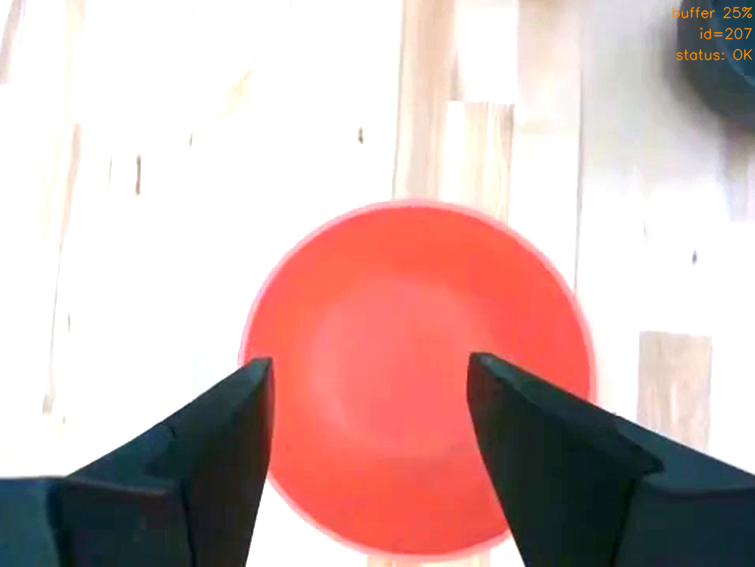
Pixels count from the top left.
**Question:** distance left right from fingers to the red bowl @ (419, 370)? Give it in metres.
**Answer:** right: 0.046

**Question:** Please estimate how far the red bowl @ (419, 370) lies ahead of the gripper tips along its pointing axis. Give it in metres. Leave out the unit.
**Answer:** 0.166

